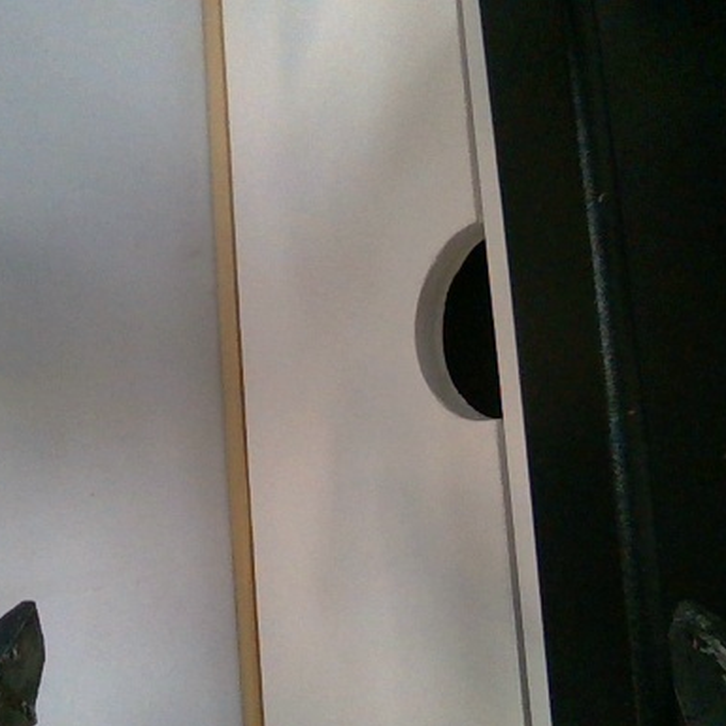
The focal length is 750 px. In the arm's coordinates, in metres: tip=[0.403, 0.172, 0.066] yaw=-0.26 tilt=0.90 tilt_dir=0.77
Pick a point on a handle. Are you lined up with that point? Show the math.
Handle: at (657, 376)
Going straight down, the gripper lands at: (50, 619)
Offset right in the picture ≈ 0.020 m
Offset up in the picture ≈ 0.030 m
Picture right, in the arm's axes = (cos(yaw), sin(yaw)) = (cos(-0.26), sin(-0.26)) = (0.966, -0.257)
Picture up, in the arm's axes = (-sin(yaw), cos(yaw)) = (0.257, 0.966)
Move = offset right * picture right + offset up * picture up = 0.020 * (0.966, -0.257) + 0.030 * (0.257, 0.966) = (0.027, 0.024) m
Target = tip + move = (0.403, 0.172) + (0.027, 0.024) = (0.430, 0.196) m
Distance to move = sqrt(0.027^2 + 0.024^2) = 0.036 m
Lined up (within 0.02 m)? 0.036 >= 0.02, so no
